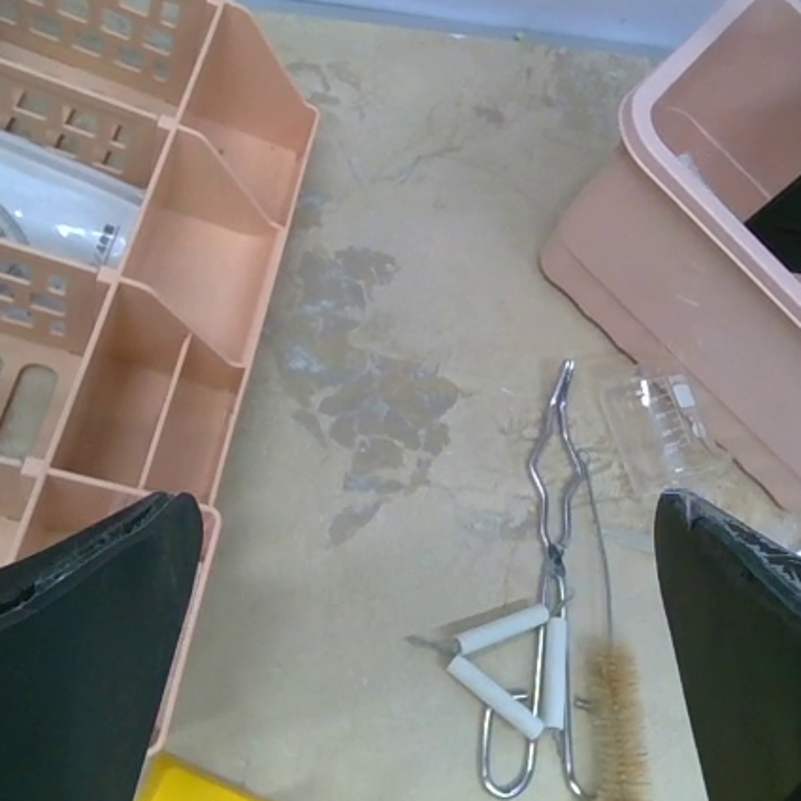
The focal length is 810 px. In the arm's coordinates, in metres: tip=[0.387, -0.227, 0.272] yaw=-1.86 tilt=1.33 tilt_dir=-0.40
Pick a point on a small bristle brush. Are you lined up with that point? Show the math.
Small bristle brush: pixel (613, 694)
Spot straight below the gripper: (210, 673)
Error right in the image ≈ 0.202 m
Error up in the image ≈ -0.002 m
Image right, in the arm's axes = (cos(yaw), sin(yaw)) = (cos(-1.86), sin(-1.86)) = (-0.285, -0.958)
Image up, in the arm's axes = (-sin(yaw), cos(yaw)) = (0.958, -0.285)
Move = error right * image right + error up * image up = 0.202 * (-0.285, -0.958) + (-0.002) * (0.958, -0.285) = (-0.059, -0.193) m
Goal = tip + move = (0.387, -0.227) + (-0.059, -0.193) = (0.328, -0.420) m
Distance to move = sqrt((-0.059)^2 + (-0.193)^2) = 0.202 m
Lined up (within 0.02 m)? 0.202 >= 0.02, so no
